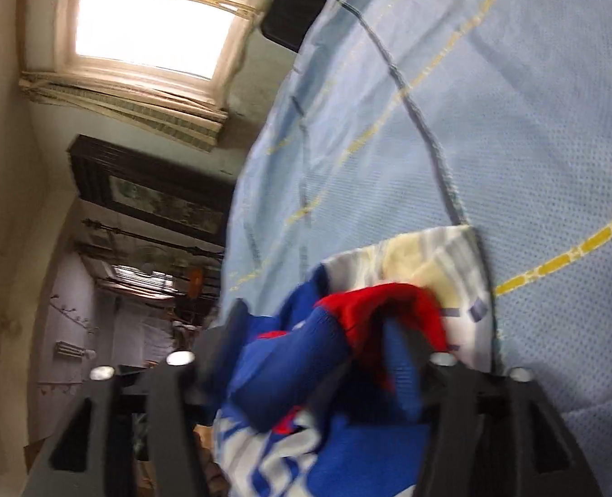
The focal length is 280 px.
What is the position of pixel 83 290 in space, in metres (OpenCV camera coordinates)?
(-3.165, 0.635, 3.003)

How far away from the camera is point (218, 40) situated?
1.028m

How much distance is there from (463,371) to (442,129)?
5.35 inches

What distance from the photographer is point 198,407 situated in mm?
69

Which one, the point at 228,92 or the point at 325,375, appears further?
the point at 228,92

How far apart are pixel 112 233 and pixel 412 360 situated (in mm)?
2922

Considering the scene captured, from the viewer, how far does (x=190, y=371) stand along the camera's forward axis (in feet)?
0.258

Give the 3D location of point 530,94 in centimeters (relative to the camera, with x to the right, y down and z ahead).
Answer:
(10.9, -7.3, 8.6)

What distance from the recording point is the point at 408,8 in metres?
0.187

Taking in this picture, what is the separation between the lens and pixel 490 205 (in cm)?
10.9

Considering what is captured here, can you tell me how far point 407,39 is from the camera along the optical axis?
0.611 ft

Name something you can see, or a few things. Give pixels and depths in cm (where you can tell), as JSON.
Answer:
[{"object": "cream panel", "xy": [429, 265], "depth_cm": 12.2}, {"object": "sheet", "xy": [542, 120]}]

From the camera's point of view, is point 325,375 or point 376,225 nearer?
point 325,375

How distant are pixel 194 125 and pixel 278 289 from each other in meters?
1.217

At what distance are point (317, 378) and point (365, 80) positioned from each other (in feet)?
0.887

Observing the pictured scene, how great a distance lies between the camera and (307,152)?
1.140 feet

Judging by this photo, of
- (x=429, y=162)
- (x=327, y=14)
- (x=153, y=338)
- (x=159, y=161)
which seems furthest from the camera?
(x=153, y=338)

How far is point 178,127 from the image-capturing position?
4.013 feet
